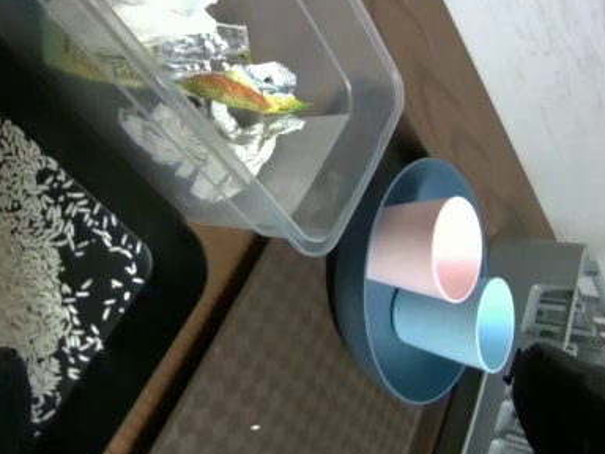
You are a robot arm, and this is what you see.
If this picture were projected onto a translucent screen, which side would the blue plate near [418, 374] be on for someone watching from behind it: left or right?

Left

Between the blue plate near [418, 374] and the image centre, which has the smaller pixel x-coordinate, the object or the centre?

The centre

